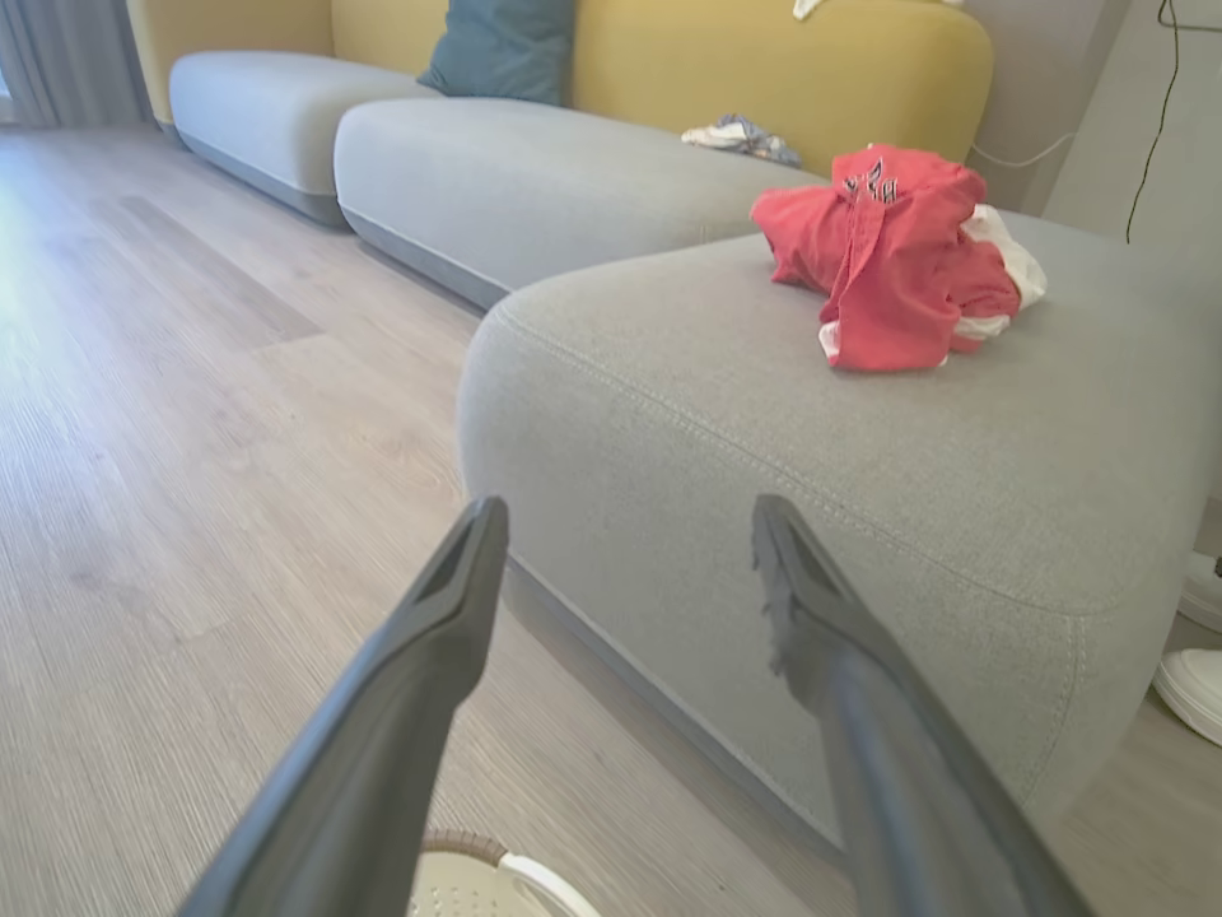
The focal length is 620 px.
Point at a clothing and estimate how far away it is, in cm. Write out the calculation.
Pixel: (870, 237)
Endpoints: (828, 298), (983, 196)
Apparent size = sqrt((983 - 828)**2 + (298 - 196)**2) = 186 px
Actual size ~ 13.1 cm
Distance = focal length * actual size / apparent size = 620 * 13.1 / 186 = 43.7 cm
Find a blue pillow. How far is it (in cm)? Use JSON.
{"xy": [502, 55], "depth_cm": 157.6}
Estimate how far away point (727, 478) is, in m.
0.392
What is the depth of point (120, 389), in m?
0.945
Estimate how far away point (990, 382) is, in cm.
43.6
